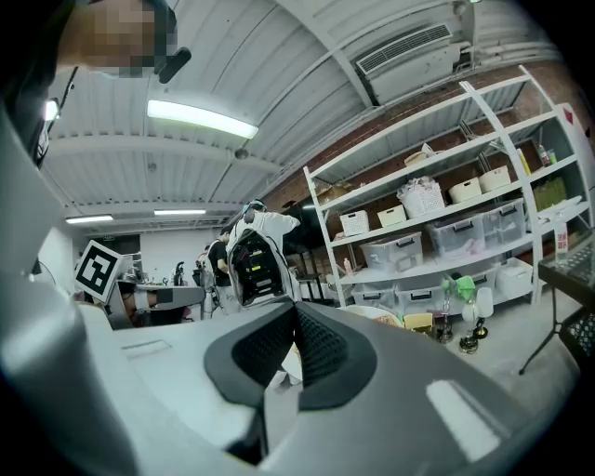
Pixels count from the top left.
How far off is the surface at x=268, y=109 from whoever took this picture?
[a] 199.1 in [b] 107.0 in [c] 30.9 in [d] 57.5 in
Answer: d
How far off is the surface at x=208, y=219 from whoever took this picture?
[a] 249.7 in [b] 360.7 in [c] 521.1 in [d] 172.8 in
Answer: d
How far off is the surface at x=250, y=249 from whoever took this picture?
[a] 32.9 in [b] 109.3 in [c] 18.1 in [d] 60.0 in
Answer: a
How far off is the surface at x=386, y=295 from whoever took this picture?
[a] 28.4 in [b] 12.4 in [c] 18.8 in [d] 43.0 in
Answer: d
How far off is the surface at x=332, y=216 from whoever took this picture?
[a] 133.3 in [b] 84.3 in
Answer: b
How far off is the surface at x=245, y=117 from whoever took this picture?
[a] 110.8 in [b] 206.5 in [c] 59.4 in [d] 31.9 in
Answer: c
